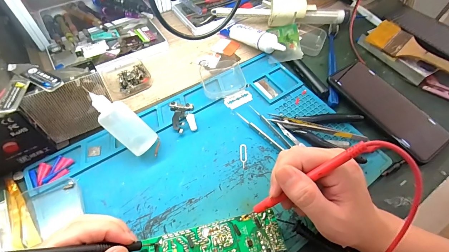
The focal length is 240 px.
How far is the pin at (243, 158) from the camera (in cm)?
31.0
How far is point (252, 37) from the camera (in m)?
0.400
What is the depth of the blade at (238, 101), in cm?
36.1
